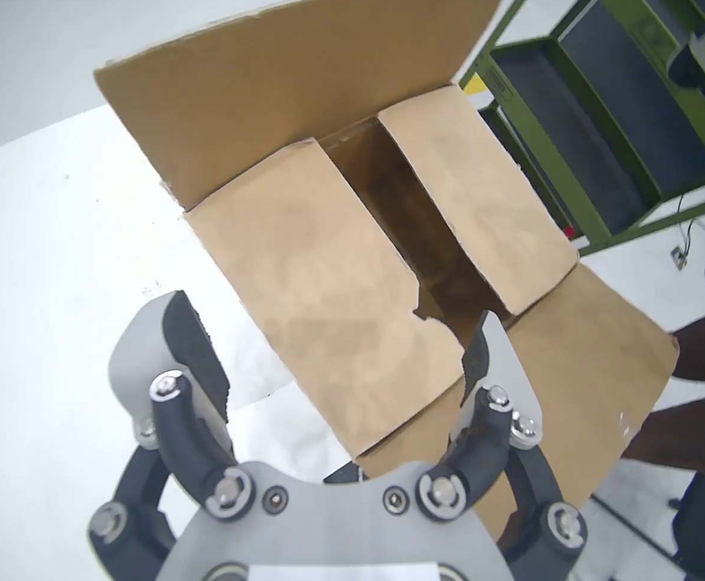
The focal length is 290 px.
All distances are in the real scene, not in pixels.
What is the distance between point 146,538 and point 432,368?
0.213 meters

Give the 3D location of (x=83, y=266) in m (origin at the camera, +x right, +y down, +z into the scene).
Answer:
(-0.337, -0.031, 0.328)

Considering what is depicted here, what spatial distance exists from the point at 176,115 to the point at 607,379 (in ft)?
1.193

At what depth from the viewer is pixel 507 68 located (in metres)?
0.847

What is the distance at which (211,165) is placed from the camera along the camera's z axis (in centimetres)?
19.3

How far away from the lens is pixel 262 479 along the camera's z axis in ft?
0.192

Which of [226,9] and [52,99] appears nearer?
[52,99]

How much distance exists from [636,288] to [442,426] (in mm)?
1792

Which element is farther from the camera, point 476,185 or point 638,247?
point 638,247

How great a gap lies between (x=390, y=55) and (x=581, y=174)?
94.6cm

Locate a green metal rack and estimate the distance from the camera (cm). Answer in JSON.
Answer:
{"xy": [593, 132], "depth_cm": 92.9}

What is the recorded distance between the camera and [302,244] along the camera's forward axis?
23.4 centimetres

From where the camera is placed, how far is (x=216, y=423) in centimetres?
8.1

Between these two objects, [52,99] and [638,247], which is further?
[638,247]

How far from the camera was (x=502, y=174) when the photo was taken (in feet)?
0.969

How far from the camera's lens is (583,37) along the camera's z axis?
88.3 cm

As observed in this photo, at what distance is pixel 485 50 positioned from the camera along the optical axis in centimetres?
81.6

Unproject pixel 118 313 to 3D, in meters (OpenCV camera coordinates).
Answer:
(-0.289, 0.027, 0.328)
